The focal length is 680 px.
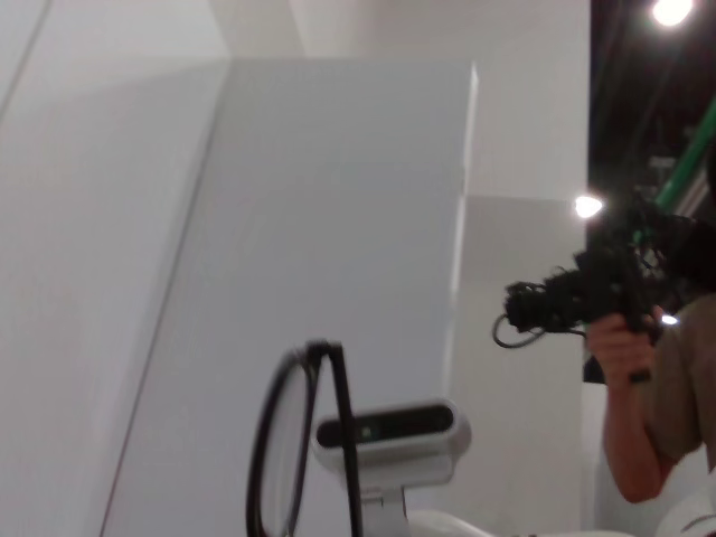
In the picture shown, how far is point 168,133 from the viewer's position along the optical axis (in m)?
0.833

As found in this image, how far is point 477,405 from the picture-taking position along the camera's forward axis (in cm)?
164.3

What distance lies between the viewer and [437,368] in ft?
2.464

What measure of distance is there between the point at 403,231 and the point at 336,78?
0.272 m

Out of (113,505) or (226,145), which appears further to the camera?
(226,145)

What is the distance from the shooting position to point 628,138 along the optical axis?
4117 millimetres

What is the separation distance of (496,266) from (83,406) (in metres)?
1.331

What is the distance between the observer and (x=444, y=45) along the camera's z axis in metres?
2.253

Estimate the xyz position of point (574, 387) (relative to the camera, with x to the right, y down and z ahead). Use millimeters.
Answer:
(531, 275, 1626)

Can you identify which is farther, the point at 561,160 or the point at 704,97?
the point at 704,97

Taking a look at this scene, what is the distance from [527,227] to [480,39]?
736 millimetres

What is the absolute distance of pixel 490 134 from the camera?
6.743ft

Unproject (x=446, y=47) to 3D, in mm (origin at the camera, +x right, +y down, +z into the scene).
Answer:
(316, -737, 2249)

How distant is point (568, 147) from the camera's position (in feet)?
6.539

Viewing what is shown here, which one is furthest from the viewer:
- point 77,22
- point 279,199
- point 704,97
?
point 704,97

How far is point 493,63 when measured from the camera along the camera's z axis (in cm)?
218.7

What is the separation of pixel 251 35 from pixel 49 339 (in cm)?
77.7

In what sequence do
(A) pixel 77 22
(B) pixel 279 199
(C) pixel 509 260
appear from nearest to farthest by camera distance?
(A) pixel 77 22
(B) pixel 279 199
(C) pixel 509 260

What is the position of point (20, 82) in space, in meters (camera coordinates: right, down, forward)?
(-0.280, -0.161, 0.584)

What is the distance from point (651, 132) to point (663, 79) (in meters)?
0.374

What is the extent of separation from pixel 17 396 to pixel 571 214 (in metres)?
1.587

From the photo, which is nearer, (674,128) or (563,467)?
(563,467)

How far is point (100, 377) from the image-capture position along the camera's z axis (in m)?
0.715
